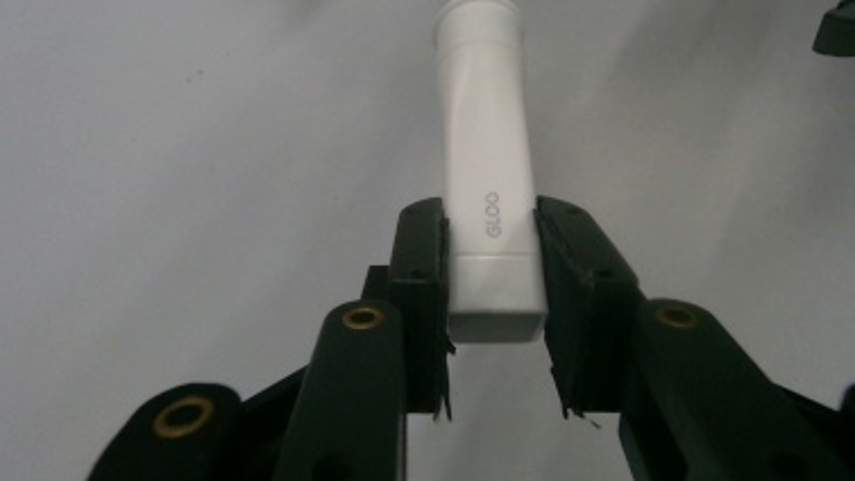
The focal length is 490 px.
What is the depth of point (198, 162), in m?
0.197
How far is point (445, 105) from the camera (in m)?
0.100
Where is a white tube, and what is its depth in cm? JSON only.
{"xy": [500, 307], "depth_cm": 8.3}
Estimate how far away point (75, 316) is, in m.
0.172
